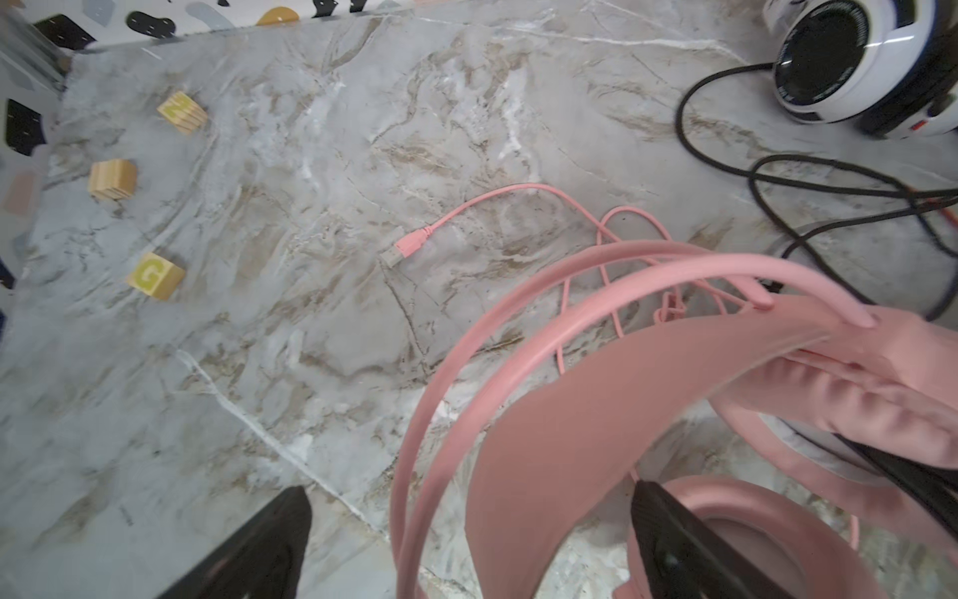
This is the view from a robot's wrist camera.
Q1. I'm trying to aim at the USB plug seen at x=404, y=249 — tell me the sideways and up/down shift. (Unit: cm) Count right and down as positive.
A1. -5.4, -0.6

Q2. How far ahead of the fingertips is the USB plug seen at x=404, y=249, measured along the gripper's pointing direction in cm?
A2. 21.8

